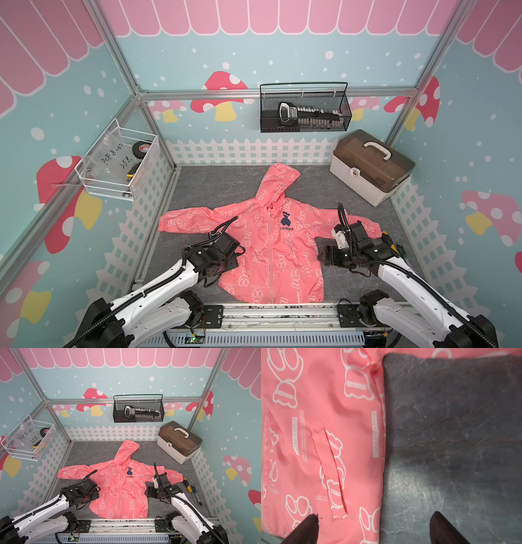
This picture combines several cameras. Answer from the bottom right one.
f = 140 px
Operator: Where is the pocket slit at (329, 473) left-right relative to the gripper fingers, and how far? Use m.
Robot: left 0.050
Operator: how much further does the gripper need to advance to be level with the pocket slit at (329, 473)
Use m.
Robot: 0.069
